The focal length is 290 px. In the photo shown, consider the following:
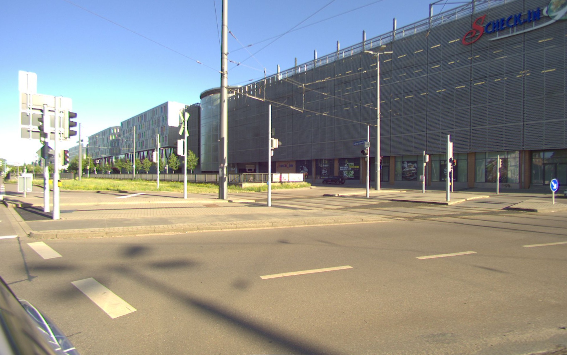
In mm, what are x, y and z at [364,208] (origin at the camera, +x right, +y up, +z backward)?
(3157, -1141, -10834)

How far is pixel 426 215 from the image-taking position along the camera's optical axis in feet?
30.9

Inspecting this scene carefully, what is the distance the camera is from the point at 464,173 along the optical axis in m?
38.9

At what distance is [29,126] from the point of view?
14.3 metres

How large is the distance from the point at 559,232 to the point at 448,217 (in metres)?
2.58

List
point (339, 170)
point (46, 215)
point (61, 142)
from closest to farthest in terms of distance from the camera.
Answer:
point (46, 215) → point (61, 142) → point (339, 170)

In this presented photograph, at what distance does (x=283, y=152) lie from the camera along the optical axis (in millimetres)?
64063

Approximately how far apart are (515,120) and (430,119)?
9467 millimetres

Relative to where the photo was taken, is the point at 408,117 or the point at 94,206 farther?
the point at 408,117

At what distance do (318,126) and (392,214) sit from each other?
48.5 m

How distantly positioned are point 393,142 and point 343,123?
10.0 m

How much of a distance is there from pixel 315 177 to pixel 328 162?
412cm

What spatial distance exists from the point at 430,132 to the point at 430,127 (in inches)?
27.3

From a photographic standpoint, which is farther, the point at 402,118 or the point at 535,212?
the point at 402,118

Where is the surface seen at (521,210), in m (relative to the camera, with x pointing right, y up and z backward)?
(9.66, -1.32, -11.76)

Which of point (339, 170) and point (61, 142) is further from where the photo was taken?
point (339, 170)

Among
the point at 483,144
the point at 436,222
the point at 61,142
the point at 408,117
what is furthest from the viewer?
the point at 408,117

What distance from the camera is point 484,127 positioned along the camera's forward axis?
1446 inches

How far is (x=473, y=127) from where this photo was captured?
37562 millimetres

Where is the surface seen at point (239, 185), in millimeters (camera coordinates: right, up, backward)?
(-3344, -751, -24780)

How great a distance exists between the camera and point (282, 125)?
6376 centimetres

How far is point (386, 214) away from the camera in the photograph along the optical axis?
9.25 metres

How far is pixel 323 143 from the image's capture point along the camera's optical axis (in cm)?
5578
